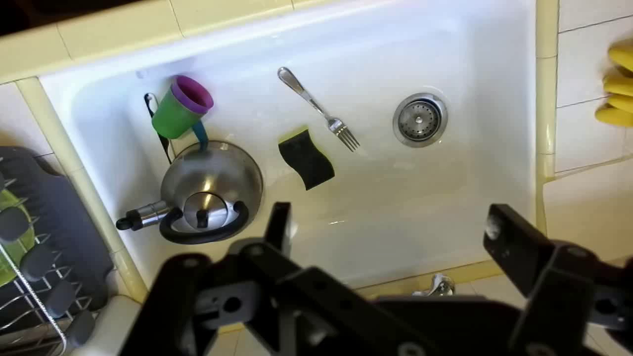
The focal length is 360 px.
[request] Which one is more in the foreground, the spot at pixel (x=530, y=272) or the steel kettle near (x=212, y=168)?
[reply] the spot at pixel (x=530, y=272)
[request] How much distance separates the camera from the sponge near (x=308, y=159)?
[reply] 733 mm
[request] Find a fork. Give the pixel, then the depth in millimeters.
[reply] (x=311, y=101), 703 mm
